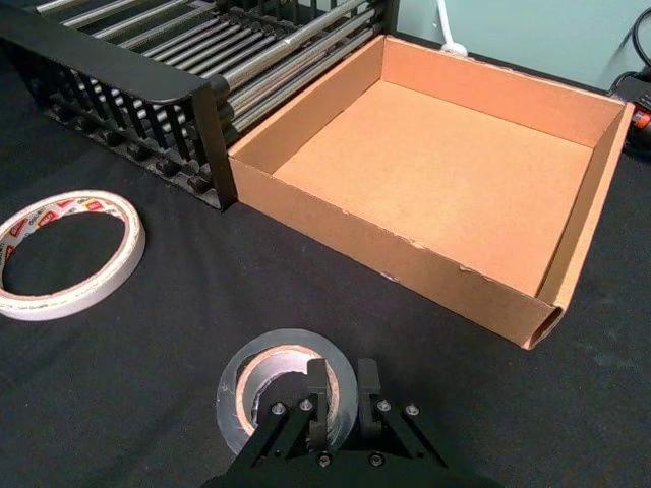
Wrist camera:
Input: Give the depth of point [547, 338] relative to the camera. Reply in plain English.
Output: The depth of point [547, 338] is 20.5 cm.
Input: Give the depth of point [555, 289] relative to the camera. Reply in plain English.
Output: The depth of point [555, 289] is 18.3 cm.
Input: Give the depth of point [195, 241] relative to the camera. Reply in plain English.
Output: The depth of point [195, 241] is 24.8 cm.
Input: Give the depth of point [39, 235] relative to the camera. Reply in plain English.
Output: The depth of point [39, 235] is 25.1 cm.
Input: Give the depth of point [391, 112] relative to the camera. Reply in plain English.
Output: The depth of point [391, 112] is 33.9 cm.
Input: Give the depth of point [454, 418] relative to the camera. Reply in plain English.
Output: The depth of point [454, 418] is 18.0 cm.
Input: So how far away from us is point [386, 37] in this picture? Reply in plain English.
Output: Point [386, 37] lies at roughly 34.7 cm from the camera.
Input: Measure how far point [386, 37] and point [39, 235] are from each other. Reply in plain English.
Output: A string stretched from point [386, 37] to point [39, 235] would measure 30.8 cm.
